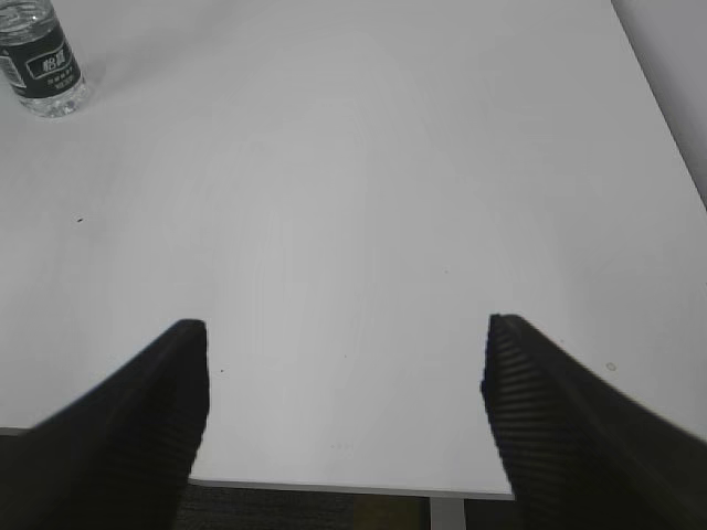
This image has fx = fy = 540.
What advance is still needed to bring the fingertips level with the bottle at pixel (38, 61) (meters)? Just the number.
0.368
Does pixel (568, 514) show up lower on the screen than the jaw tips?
yes
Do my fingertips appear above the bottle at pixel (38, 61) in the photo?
no
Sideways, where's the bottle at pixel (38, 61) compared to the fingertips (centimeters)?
left 24.4
